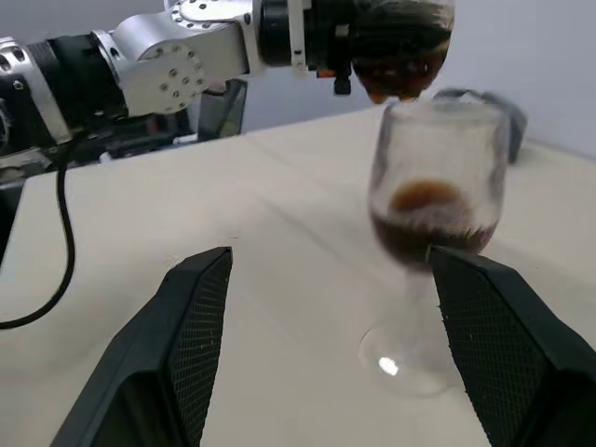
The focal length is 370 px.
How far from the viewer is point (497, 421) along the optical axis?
0.230ft

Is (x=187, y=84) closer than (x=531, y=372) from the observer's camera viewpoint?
No

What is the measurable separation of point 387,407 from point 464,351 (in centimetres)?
17.3

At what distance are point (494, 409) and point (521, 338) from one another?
18 mm

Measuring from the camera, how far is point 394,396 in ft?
0.78

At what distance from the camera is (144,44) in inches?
9.19

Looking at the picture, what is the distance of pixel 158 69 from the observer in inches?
9.66

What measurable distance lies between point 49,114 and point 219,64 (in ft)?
0.38

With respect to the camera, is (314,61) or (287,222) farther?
(287,222)

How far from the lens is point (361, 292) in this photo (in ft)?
1.06

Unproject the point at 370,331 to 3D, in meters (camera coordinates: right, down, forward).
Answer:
(0.062, 0.083, 0.285)

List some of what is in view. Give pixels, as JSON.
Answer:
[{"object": "dark brown drink", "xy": [428, 237]}]

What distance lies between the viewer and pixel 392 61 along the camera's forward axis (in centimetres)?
25.0

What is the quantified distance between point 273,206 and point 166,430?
1.370 ft

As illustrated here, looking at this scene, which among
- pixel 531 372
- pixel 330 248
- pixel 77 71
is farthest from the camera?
pixel 330 248

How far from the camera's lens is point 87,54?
22.6 cm

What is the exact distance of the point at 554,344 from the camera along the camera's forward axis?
0.198 ft

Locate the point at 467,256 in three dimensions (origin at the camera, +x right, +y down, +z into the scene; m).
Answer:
(0.042, 0.008, 0.087)
